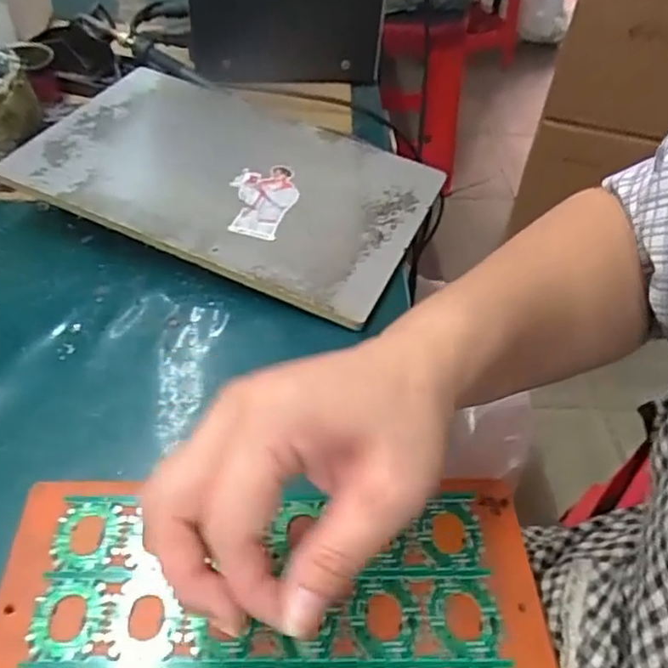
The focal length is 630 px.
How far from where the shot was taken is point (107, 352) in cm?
39.7

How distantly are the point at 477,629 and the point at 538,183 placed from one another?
1520 mm

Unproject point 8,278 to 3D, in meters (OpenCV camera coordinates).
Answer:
(-0.238, -0.041, 0.447)

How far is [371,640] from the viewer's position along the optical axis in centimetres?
26.2

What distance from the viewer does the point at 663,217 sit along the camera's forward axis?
30.8 cm

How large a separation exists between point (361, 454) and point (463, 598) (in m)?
0.112

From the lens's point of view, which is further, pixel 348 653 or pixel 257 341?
pixel 257 341

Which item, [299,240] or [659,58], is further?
[659,58]

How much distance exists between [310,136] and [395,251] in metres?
0.163

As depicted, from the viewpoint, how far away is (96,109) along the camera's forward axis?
1.748 feet

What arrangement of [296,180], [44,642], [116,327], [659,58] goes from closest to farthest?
[44,642]
[116,327]
[296,180]
[659,58]

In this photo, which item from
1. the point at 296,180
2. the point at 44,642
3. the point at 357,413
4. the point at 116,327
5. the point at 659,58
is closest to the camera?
the point at 357,413

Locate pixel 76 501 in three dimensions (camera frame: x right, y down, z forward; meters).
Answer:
(-0.128, 0.083, 0.300)

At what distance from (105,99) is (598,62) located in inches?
47.63

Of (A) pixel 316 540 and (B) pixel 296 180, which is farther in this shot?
(B) pixel 296 180

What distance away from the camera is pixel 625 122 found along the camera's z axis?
4.992 feet

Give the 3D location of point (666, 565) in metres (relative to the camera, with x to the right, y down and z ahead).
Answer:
(0.126, 0.088, 0.245)

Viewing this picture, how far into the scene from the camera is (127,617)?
0.262 meters

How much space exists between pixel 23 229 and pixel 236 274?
0.647 ft

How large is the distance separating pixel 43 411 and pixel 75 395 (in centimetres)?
2.0

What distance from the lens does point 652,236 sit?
312 millimetres

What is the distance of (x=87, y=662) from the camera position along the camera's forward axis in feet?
0.813

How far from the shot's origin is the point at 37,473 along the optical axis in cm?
33.2
